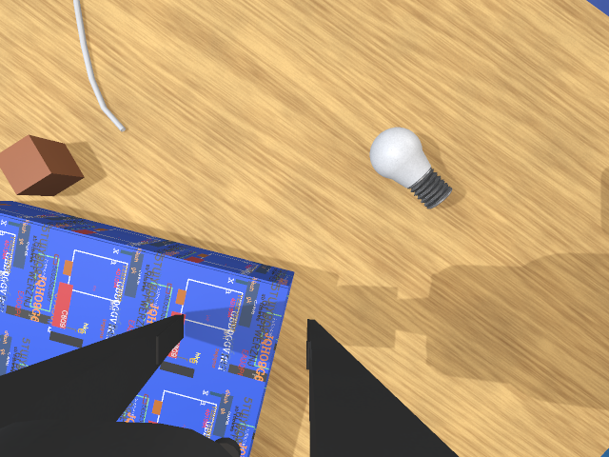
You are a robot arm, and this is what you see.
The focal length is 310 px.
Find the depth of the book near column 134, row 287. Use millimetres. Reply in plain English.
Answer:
Close to 158 millimetres.
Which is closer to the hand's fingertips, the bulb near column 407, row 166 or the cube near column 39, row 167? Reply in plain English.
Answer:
That would be the bulb.
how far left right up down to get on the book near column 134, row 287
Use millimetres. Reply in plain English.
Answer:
That's 57 millimetres left and 20 millimetres up.
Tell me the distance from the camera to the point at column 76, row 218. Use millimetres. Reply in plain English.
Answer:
The depth is 190 millimetres.
